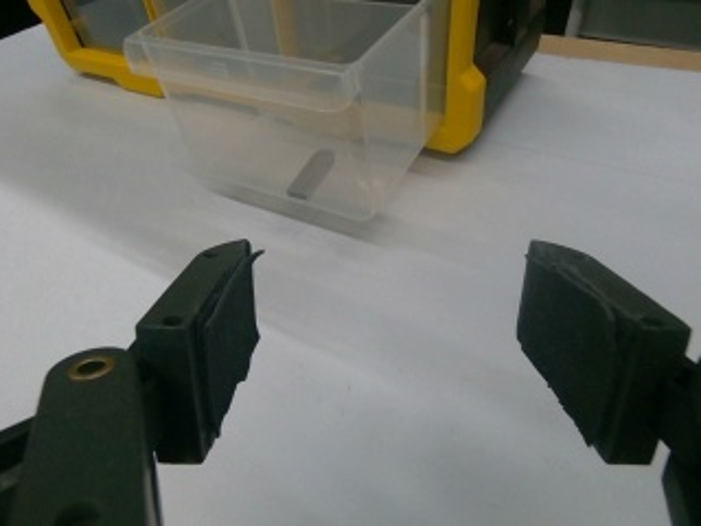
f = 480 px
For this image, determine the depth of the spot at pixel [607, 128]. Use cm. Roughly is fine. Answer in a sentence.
That's 31cm.
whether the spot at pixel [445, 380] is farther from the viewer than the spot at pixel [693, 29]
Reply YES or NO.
NO
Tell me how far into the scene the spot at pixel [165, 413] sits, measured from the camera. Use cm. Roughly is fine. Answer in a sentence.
It's 7cm away.
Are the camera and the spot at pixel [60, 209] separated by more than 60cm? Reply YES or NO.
NO
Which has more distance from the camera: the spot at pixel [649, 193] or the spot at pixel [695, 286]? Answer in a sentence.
My answer is the spot at pixel [649, 193].
